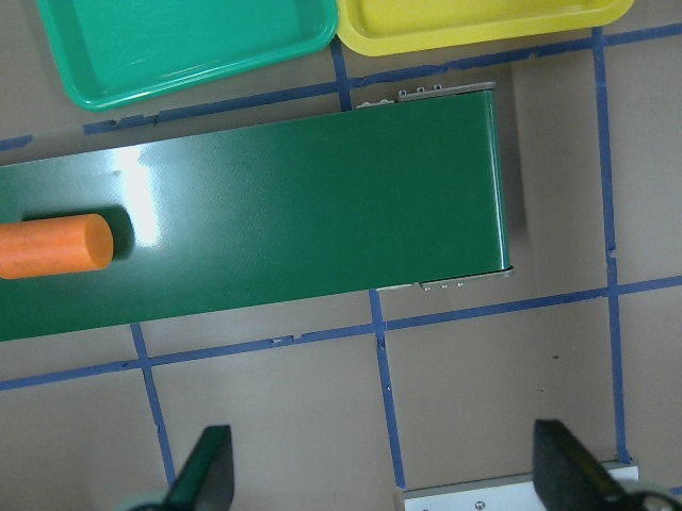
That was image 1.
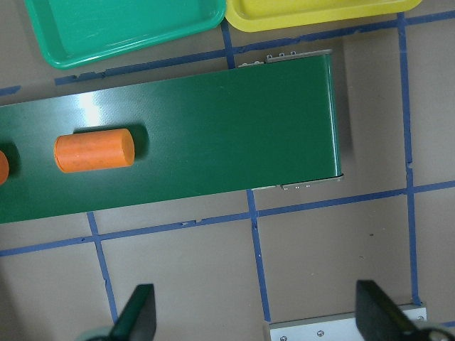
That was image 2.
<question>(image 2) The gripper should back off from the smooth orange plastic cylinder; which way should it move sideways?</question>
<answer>right</answer>
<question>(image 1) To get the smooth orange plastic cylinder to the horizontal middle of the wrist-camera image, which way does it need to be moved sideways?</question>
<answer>right</answer>
